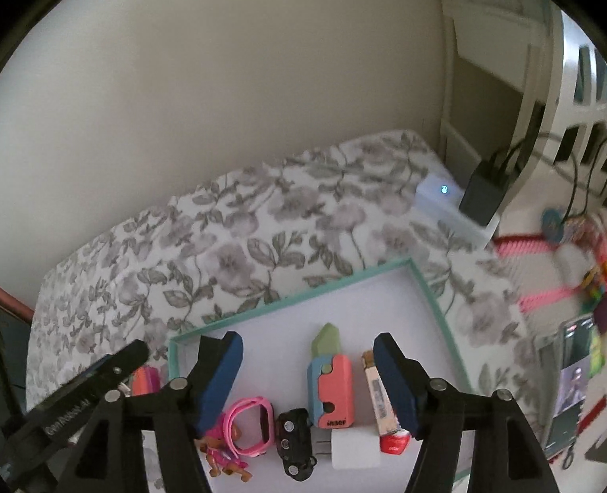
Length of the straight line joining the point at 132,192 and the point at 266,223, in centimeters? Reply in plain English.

Just about 35.2 centimeters.

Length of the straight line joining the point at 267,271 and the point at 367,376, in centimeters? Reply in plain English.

Just about 16.8 centimeters.

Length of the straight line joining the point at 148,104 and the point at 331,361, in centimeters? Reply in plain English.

Just about 47.8 centimeters.

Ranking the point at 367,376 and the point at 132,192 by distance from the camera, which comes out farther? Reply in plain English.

It's the point at 132,192.

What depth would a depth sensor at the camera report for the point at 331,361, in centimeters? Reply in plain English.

Somewhere near 20.1 centimeters.

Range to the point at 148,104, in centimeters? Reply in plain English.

31.1 centimeters or so.

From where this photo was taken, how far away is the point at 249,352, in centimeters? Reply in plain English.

That's 23.9 centimeters.

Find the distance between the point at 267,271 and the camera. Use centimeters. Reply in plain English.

29.3 centimeters or so.

